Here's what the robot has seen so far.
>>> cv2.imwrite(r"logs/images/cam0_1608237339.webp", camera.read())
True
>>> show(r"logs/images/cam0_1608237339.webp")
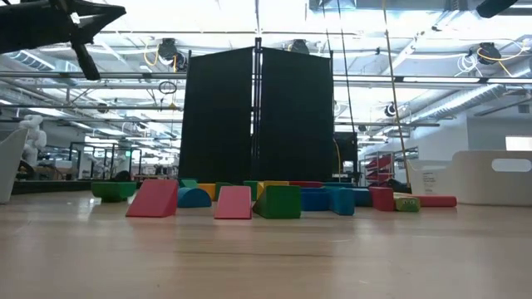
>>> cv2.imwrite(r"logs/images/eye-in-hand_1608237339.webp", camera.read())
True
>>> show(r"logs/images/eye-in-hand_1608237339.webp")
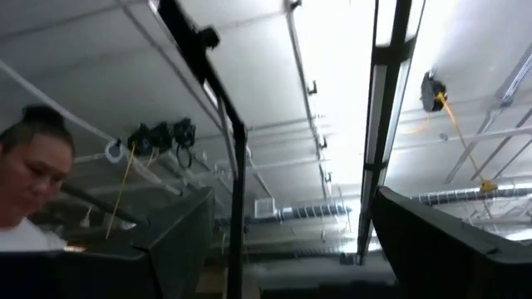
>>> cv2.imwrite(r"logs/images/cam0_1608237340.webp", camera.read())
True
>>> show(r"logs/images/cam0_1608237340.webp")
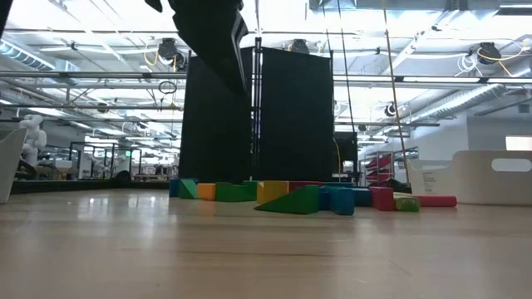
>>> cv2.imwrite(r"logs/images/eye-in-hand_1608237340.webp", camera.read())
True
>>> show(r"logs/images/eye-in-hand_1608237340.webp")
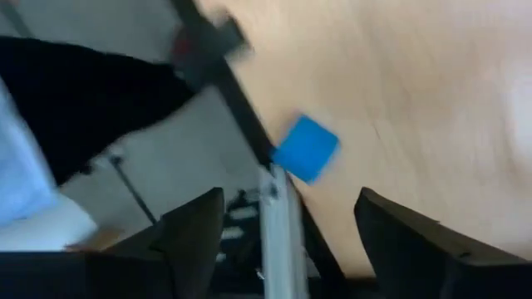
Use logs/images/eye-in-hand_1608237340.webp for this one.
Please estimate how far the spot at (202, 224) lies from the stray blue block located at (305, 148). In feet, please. 0.3
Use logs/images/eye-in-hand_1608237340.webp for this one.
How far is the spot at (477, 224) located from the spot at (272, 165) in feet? 0.4
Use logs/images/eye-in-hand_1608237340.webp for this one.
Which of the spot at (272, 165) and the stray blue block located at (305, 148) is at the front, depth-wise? stray blue block located at (305, 148)
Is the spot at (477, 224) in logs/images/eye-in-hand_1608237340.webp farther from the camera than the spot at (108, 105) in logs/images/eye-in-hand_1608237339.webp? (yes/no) No.
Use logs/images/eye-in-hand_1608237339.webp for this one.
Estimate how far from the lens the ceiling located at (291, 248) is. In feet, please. 16.5
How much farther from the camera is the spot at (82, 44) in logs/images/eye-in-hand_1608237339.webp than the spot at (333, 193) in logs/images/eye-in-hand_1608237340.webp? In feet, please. 6.4
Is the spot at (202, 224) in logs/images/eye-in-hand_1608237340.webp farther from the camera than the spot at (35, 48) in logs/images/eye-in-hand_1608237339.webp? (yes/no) No.
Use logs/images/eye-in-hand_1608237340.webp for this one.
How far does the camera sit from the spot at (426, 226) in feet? 0.2
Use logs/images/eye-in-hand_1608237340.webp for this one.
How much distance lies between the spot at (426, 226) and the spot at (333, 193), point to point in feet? 0.4
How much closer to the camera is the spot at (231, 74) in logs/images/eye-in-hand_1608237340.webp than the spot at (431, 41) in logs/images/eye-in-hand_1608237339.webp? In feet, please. 6.1
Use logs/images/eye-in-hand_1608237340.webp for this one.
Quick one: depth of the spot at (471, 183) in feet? 0.5
